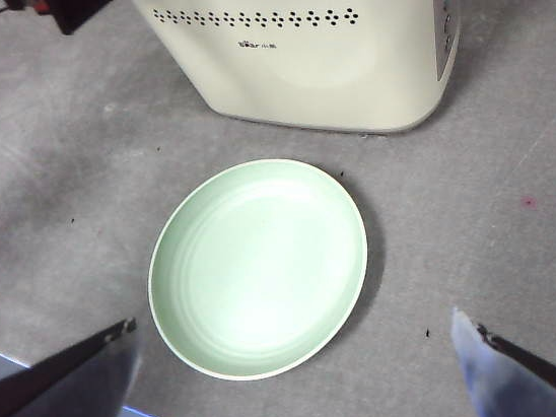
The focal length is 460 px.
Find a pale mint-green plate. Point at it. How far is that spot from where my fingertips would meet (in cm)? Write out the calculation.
Where the fingertips would meet: pixel (301, 330), depth ≈ 13.4 cm
Pale mint-green plate: pixel (260, 266), depth ≈ 41.1 cm
Forward = object depth - fingertip depth = 41.1 - 13.4 = 27.7 cm
Right of the fingertips ≈ -3.7 cm
Down from the fingertips ≈ -0.4 cm
Total distance = √(forward² + right² + down²) = √(27.7² + (-3.7)² + (-0.4)²) = 27.9 cm
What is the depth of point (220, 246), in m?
0.430
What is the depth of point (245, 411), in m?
0.370
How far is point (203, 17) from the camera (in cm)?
33.9
